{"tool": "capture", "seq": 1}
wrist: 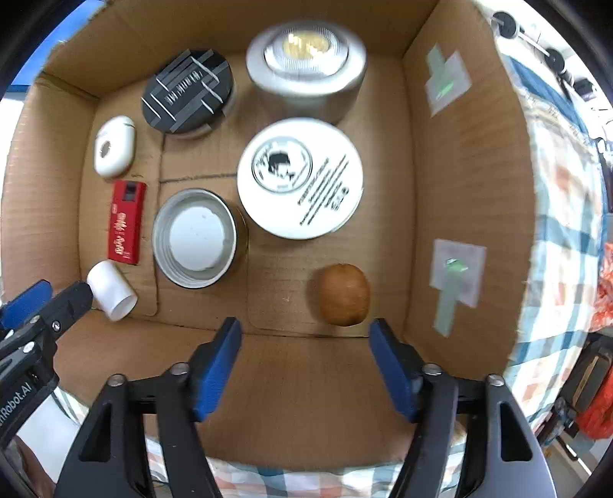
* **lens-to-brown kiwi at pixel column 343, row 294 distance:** 0.136 m
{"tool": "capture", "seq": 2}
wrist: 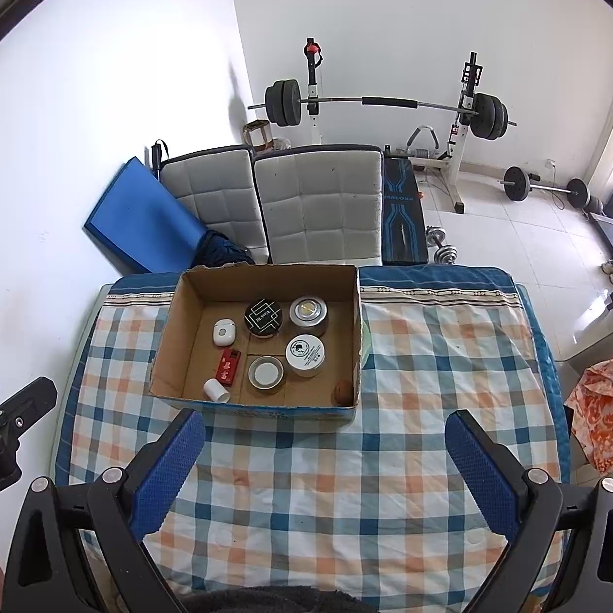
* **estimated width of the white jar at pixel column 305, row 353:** 0.071 m
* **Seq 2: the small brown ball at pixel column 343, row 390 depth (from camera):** 0.518 m
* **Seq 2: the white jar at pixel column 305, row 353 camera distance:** 0.514 m
